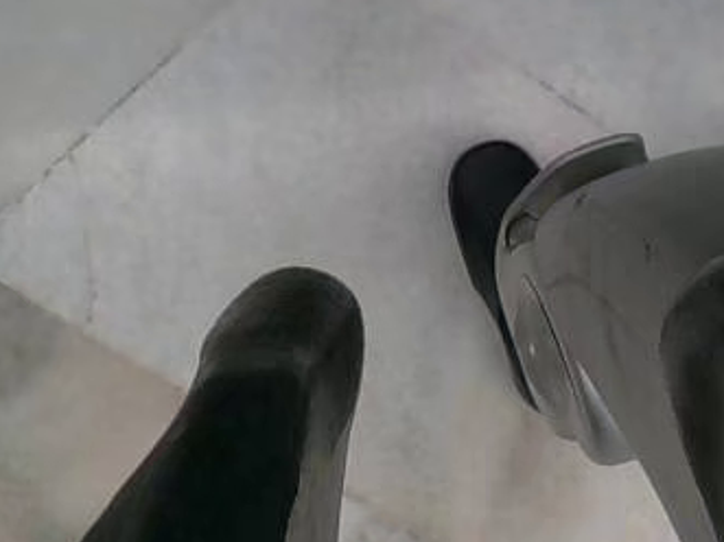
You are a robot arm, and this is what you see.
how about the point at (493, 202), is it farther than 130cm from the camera no
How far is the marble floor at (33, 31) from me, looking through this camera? about 59.7cm
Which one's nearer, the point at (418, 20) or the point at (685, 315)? the point at (685, 315)
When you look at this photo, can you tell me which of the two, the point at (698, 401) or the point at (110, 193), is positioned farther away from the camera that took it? the point at (110, 193)
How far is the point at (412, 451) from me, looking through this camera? about 62.4cm
